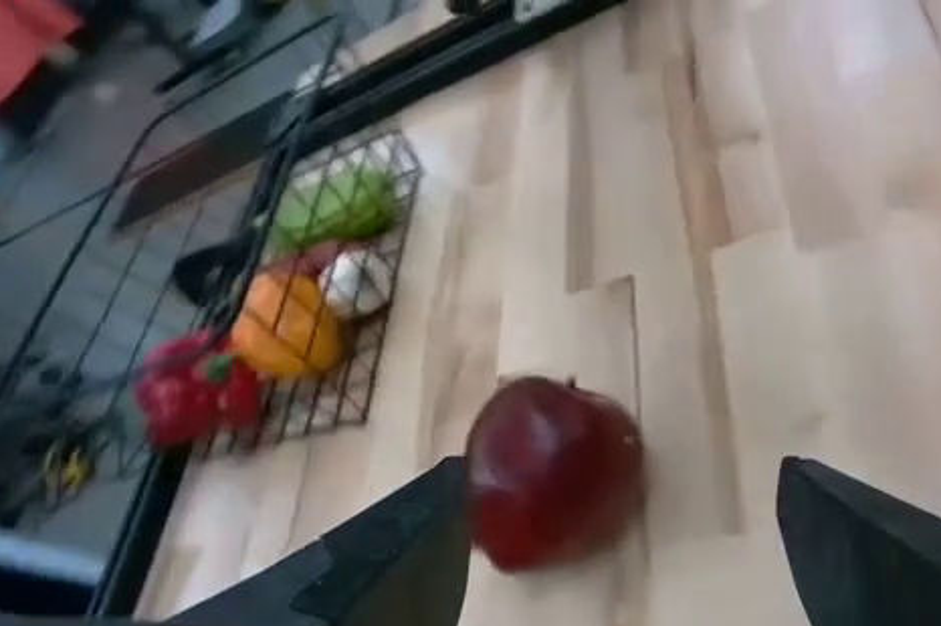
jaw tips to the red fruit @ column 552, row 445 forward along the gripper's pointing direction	13.1 cm
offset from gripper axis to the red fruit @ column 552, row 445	left: 1.7 cm, down: 5.8 cm
